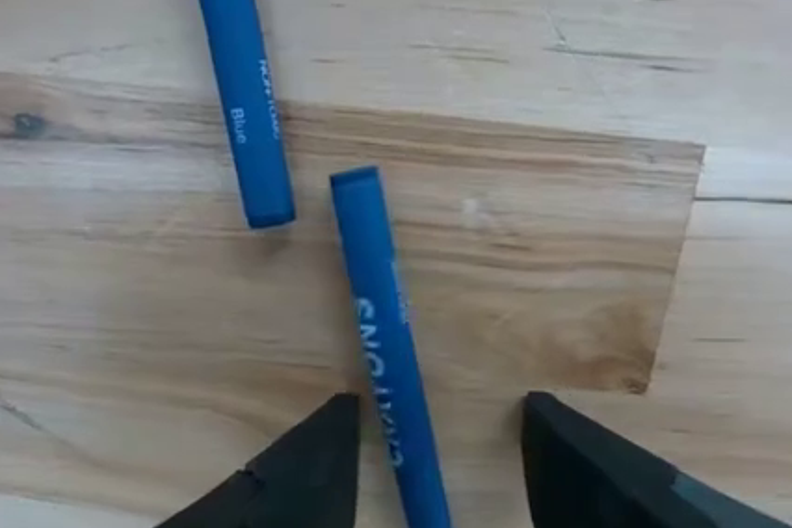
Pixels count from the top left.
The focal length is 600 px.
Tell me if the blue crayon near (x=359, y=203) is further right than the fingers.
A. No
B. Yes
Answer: A.
